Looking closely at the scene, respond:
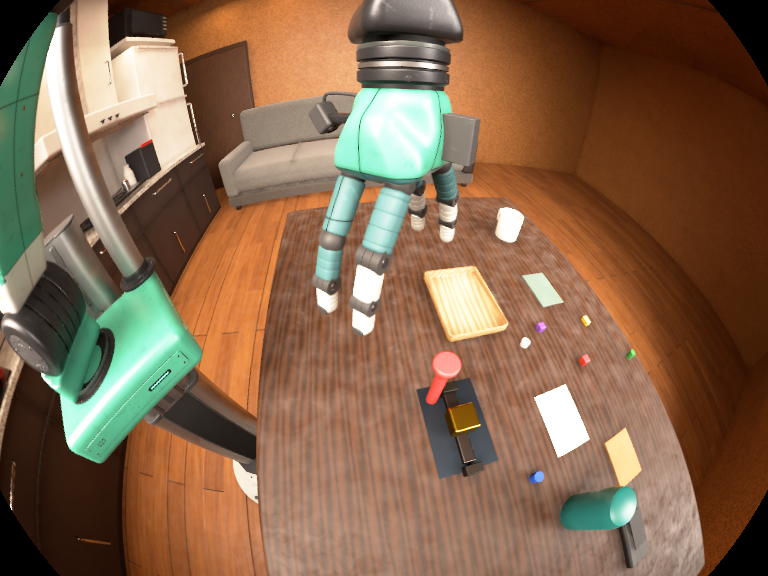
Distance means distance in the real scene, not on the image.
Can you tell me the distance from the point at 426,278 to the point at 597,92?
576.9 cm

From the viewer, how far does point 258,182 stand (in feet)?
8.333

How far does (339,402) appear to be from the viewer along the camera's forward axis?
1.581 ft

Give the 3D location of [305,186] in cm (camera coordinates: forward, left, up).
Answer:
(269.1, 88.0, 113.7)

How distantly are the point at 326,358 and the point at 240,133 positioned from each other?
3741 mm

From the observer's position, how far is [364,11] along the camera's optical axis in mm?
79

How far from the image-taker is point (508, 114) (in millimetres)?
3253

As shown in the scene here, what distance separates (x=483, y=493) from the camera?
34.4cm

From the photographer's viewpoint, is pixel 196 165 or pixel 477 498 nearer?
pixel 477 498

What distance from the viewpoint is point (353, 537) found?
11.61 inches

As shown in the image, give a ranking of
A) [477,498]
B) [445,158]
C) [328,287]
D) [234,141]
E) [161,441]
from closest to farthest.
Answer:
[445,158] < [328,287] < [477,498] < [161,441] < [234,141]

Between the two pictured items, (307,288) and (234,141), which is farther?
(234,141)

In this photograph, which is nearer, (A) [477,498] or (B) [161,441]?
(A) [477,498]

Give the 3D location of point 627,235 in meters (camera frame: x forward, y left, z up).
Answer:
(2.522, -3.467, 0.748)

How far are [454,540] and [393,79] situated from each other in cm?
58.2

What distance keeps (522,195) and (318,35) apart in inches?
135.20

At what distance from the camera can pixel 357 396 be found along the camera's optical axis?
19.37 inches

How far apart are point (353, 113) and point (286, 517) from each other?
0.558 metres

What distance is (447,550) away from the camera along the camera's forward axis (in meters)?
0.272

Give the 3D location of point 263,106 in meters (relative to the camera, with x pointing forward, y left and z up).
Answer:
(2.606, 1.586, 2.389)

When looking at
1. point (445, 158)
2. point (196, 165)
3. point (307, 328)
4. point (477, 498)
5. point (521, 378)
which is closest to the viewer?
point (445, 158)

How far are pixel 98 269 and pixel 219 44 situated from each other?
3888 mm

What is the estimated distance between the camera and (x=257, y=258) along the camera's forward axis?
204.1 cm
